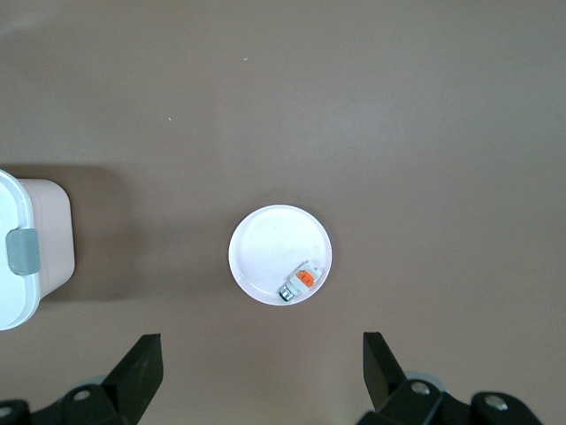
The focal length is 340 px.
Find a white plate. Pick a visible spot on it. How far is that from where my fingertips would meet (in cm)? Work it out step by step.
Where the fingertips would meet: at (262, 338), depth ≈ 16.4 cm
White plate: at (279, 236), depth ≈ 62.1 cm
Forward = object depth - fingertip depth = 62.1 - 16.4 = 45.7 cm
Right of the fingertips ≈ 0.1 cm
Down from the fingertips ≈ -1.8 cm
Straight-line distance = sqrt(forward^2 + right^2 + down^2) = sqrt(45.7^2 + 0.1^2 + (-1.8)^2) = 45.7 cm
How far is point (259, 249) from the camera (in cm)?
62.4
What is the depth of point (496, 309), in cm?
64.1
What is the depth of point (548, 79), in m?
0.582
